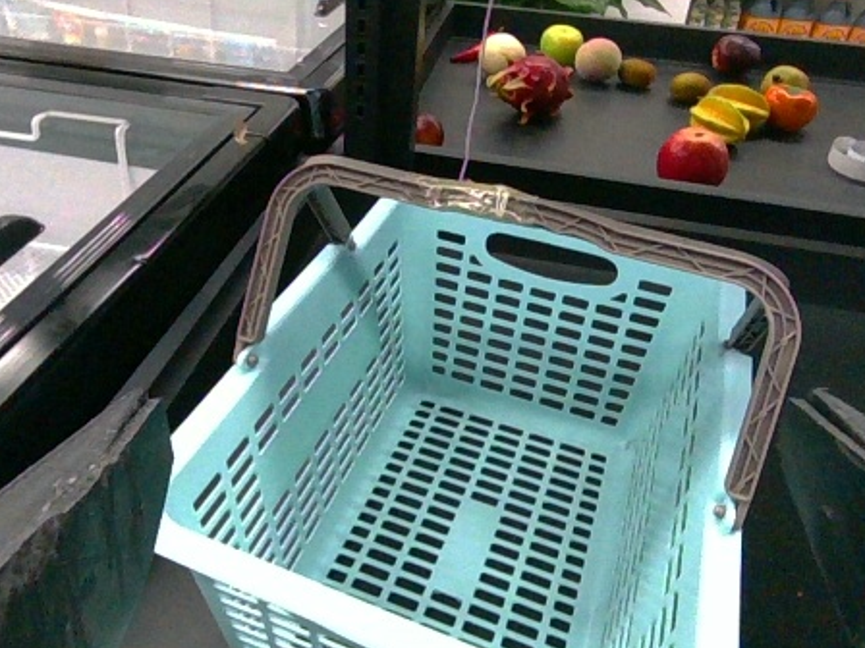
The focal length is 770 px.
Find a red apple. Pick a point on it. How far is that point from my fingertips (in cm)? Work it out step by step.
Where the fingertips would meet: at (473, 408), depth ≈ 10.2 cm
Red apple: at (694, 155), depth ≈ 107.9 cm
Forward = object depth - fingertip depth = 107.9 - 10.2 = 97.7 cm
Right of the fingertips ≈ 40.9 cm
Down from the fingertips ≈ -17.7 cm
Straight-line distance = sqrt(forward^2 + right^2 + down^2) = sqrt(97.7^2 + 40.9^2 + (-17.7)^2) = 107.4 cm
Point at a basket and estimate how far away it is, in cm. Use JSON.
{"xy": [458, 498], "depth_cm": 62.0}
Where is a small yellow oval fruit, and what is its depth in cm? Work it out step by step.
Position in the image: (711, 112)
Edges: (695, 105), (747, 131)
Apparent size = sqrt((747 - 695)^2 + (131 - 105)^2) = 58 px
Physical size ≈ 9.3 cm
Distance from the camera = focal length * physical size / apparent size = 770 * 9.3 / 58 = 123.5 cm
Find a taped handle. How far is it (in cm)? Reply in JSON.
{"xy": [501, 203], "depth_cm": 39.0}
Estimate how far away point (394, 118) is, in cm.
93.3
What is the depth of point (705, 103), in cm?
126.4
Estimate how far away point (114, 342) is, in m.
0.568
